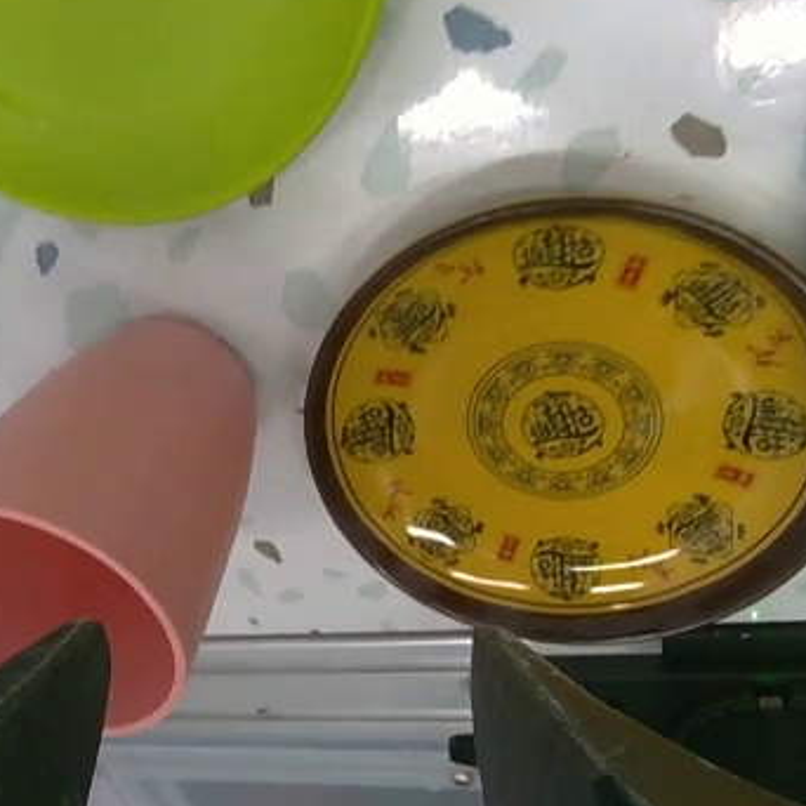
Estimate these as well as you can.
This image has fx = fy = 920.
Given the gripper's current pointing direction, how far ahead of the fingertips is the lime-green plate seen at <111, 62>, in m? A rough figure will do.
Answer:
Approx. 0.15 metres.
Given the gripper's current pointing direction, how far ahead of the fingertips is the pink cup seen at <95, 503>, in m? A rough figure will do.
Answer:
Approx. 0.05 metres.
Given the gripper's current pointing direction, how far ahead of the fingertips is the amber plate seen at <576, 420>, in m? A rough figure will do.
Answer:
Approx. 0.11 metres.
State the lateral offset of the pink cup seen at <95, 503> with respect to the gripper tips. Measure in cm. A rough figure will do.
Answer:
Left 4 centimetres.
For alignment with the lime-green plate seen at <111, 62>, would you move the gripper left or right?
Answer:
Left.
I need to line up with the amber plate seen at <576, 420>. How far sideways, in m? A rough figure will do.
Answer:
Right 0.08 metres.
